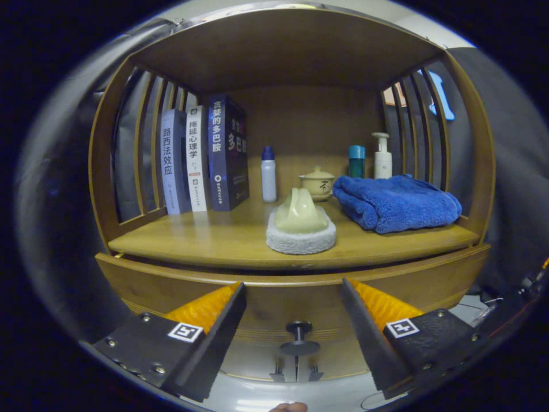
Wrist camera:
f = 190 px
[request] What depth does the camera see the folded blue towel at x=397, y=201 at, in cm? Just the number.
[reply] 18.9
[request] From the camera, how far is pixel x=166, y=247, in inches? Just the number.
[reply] 7.7
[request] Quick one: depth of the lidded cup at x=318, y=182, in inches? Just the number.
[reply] 14.9
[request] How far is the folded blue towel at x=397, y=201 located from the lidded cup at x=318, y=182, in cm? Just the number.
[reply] 20.2
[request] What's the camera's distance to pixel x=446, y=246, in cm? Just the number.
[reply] 14.4
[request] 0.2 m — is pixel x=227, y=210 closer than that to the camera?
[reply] No
